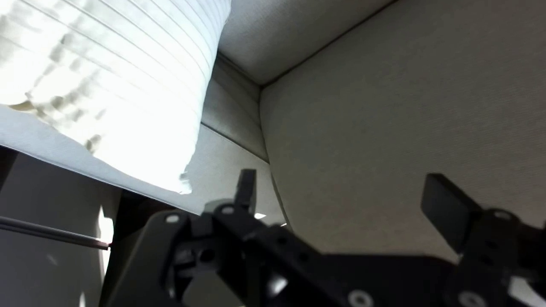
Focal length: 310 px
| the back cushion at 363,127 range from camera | 0.390 metres |
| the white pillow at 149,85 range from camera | 0.252 metres |
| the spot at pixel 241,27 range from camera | 0.429 metres |
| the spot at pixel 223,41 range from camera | 0.448 metres |
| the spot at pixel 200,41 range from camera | 0.290 metres |
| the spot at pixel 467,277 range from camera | 0.075 metres |
